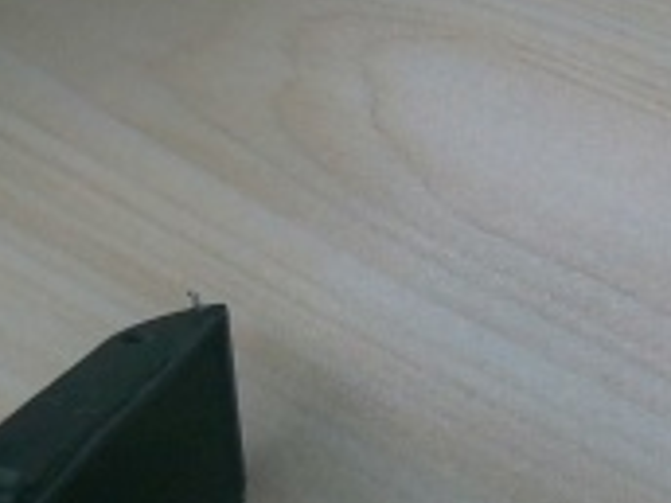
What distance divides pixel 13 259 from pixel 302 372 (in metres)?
0.046

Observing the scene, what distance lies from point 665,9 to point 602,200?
0.126 ft

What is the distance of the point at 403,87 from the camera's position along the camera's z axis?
13.2 cm

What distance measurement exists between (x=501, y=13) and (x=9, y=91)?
7.8cm

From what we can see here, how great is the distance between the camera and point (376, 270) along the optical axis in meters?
0.117

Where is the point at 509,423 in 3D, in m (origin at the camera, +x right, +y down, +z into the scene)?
(0.021, 0.021, 0.102)

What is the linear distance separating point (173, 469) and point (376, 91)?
7.4 cm

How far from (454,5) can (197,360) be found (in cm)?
8.3

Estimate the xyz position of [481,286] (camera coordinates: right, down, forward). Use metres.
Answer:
(0.020, 0.005, 0.112)

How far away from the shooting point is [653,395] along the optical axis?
0.326 feet

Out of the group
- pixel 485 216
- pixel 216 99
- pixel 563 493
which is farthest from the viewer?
pixel 216 99

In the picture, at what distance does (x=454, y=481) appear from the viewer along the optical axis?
0.328 feet

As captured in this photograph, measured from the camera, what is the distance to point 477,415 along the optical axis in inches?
4.07

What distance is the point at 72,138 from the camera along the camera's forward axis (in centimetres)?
13.9

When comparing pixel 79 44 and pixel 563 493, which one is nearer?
pixel 563 493

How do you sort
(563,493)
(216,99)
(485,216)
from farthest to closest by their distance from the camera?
(216,99) → (485,216) → (563,493)

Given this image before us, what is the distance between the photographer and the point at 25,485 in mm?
60

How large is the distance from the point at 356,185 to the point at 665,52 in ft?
0.170

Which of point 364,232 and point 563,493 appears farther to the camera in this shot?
point 364,232

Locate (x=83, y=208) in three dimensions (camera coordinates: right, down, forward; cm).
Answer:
(-3.5, -0.6, 13.2)

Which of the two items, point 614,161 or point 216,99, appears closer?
point 614,161

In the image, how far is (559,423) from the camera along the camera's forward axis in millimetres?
101

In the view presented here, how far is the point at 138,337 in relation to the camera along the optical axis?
8.1 centimetres
